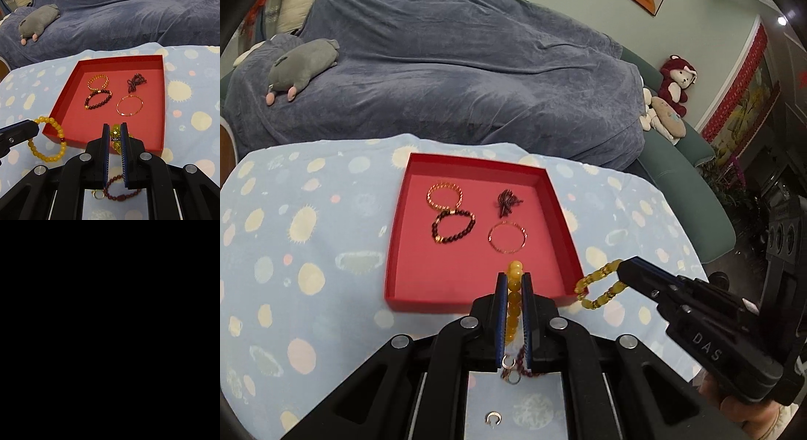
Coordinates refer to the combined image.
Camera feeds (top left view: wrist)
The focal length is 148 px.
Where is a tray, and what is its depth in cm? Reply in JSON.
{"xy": [64, 120], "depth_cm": 34.8}
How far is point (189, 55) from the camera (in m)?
0.397
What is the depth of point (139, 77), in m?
0.374
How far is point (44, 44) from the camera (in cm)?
96.6
